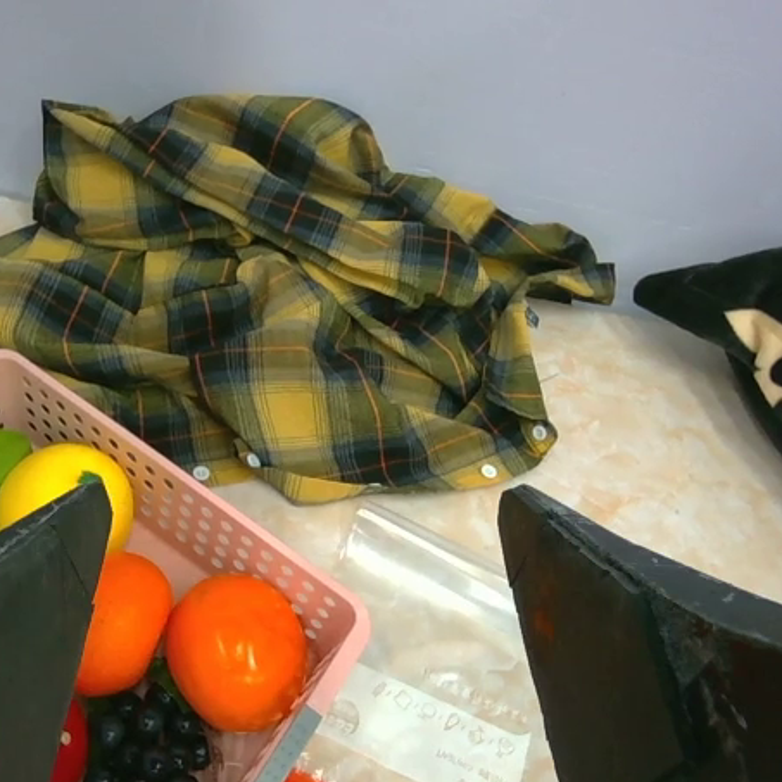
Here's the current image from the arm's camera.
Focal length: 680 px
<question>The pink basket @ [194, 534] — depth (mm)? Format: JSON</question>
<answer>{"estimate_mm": 423}</answer>
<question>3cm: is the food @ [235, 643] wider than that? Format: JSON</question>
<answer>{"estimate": true}</answer>
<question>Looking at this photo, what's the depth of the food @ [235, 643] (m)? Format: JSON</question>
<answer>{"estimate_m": 0.355}</answer>
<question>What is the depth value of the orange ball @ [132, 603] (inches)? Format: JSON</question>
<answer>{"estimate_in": 14.0}</answer>
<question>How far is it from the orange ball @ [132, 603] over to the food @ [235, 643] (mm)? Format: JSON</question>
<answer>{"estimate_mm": 58}</answer>
